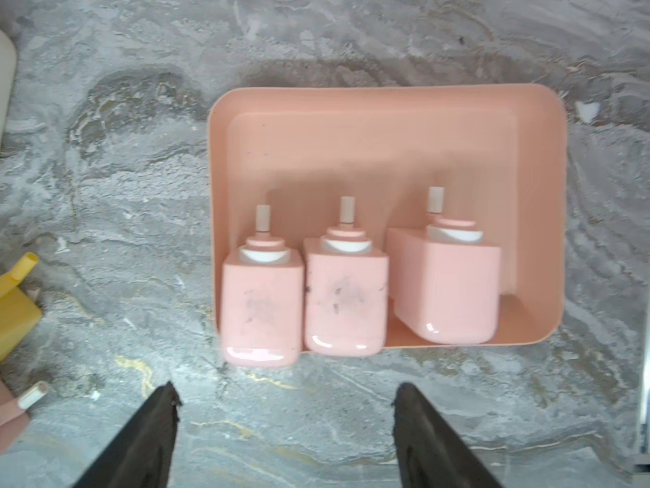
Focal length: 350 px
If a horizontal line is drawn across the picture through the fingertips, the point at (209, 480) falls below it.
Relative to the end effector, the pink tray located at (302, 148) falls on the right.
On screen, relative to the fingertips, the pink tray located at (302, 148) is higher.
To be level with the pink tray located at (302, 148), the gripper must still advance 9 in.
